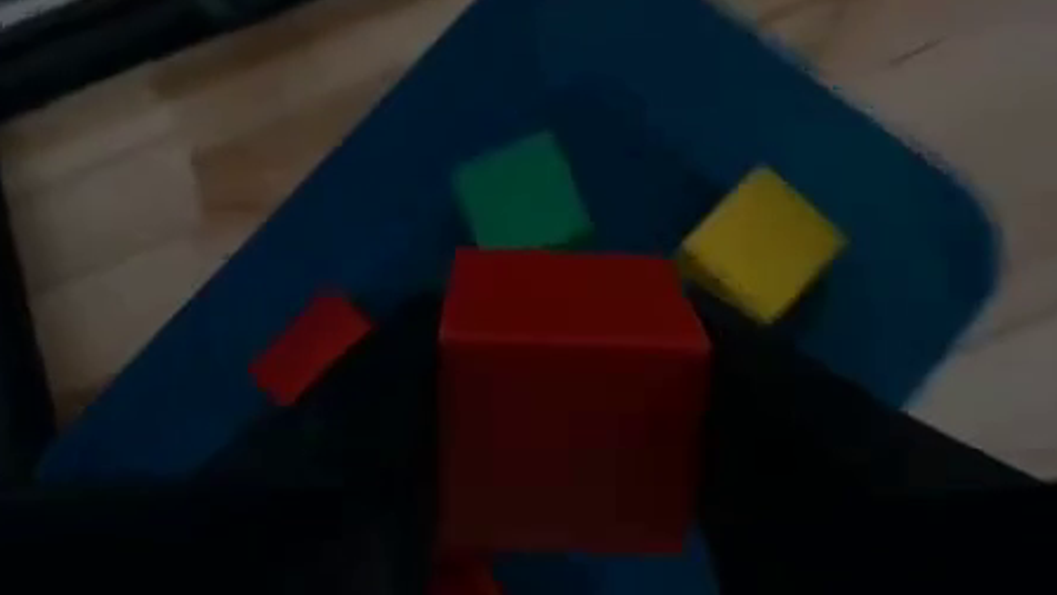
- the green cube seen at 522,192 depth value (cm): 20.0
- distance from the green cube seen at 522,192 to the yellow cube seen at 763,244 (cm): 6.1
